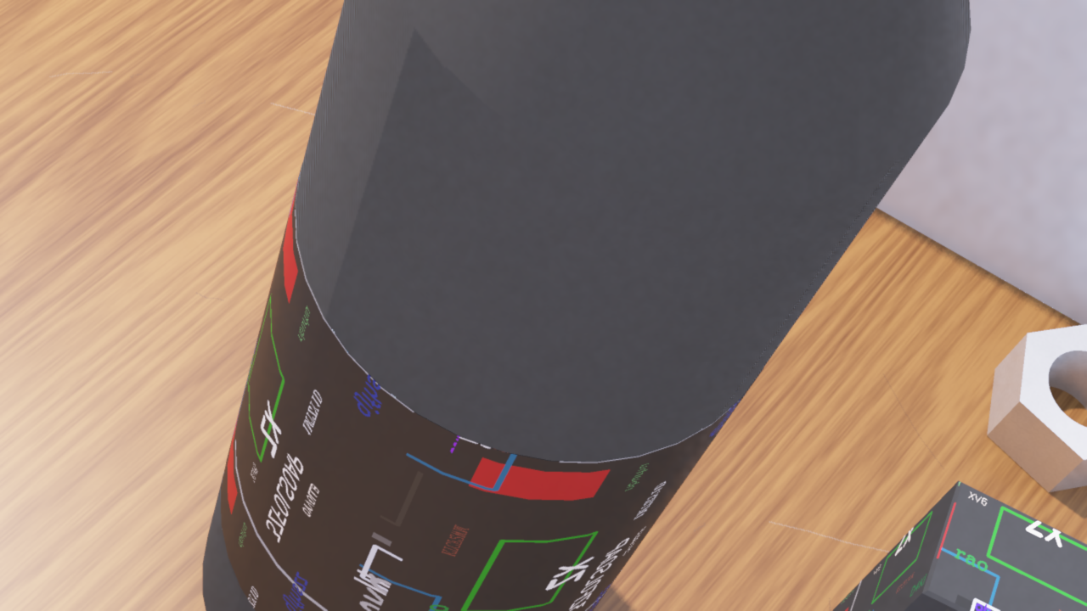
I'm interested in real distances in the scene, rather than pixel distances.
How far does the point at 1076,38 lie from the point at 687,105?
0.271m

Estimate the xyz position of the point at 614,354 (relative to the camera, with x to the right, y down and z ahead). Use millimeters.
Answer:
(10, 7, 292)

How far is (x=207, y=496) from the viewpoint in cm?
47.2

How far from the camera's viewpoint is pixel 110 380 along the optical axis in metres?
0.481

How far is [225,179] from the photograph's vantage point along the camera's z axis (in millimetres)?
519

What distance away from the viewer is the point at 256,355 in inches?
14.84

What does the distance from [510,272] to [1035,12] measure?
0.843 feet

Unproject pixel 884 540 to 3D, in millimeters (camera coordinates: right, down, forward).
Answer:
(88, 61, 512)

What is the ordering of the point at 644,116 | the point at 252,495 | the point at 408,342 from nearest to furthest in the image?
the point at 644,116
the point at 408,342
the point at 252,495

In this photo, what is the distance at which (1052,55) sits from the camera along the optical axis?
499mm

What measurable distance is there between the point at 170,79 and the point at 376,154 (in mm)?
261

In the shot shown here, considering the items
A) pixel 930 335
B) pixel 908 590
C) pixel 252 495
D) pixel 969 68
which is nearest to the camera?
pixel 252 495

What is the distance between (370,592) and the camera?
376 millimetres

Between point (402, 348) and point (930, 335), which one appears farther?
point (930, 335)

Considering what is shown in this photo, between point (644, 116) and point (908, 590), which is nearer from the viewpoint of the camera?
point (644, 116)

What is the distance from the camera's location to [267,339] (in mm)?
362

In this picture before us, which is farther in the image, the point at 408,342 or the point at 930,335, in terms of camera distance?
the point at 930,335

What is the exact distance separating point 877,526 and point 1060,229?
10.0cm

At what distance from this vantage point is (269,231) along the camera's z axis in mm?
514

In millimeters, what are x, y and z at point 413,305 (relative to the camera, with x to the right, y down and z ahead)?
(-20, 0, 298)

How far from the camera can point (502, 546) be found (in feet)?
1.147

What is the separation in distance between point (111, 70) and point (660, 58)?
31.1cm
